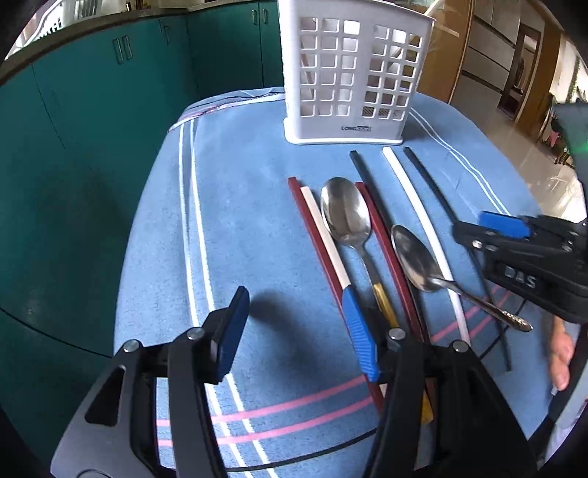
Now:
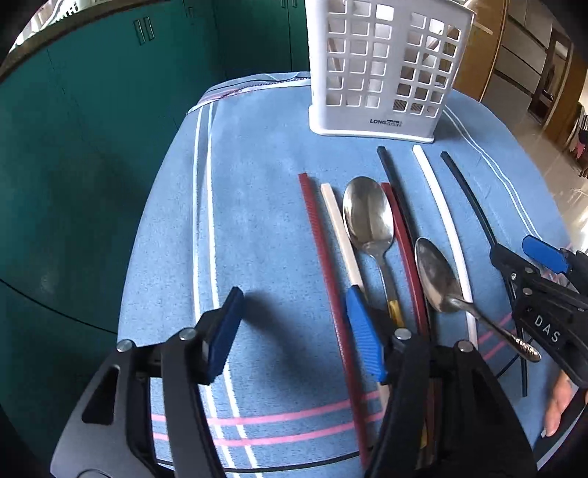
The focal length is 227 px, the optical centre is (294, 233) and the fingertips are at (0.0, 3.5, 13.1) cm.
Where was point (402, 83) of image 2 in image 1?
[370, 91]
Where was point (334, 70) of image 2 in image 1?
[306, 83]
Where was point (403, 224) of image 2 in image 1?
[378, 215]
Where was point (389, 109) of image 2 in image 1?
[358, 116]
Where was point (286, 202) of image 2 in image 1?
[269, 205]
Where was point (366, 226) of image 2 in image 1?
[344, 221]
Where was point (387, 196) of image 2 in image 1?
[361, 193]
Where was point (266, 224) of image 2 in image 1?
[252, 226]
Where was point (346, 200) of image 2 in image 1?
[323, 199]
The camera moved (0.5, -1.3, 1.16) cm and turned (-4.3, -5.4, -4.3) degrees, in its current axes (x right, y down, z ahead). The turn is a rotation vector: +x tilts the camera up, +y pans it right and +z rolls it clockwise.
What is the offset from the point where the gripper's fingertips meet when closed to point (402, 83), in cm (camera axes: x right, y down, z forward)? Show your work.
In image 1: (370, 91)
Lens distortion: too large to triangulate
Estimated depth: about 14.7 cm
Right of the camera: about 9.4 cm
Down from the camera: about -12.9 cm
From the fingertips = (right, down, depth) - fingertips = (9.4, -12.9, 14.7) - (0.0, 3.5, 13.1) = (9.4, -16.4, 1.6) cm
Between the fingers? no
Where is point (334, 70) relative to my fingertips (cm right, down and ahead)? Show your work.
In image 1: (306, 83)
Lens distortion: too large to triangulate
Estimated depth: about 14.7 cm
Right of the camera: about 3.2 cm
Down from the camera: about -13.2 cm
From the fingertips = (right, down, depth) - fingertips = (3.2, -13.2, 14.7) - (0.0, 3.5, 13.1) = (3.2, -16.7, 1.6) cm
Between the fingers? no
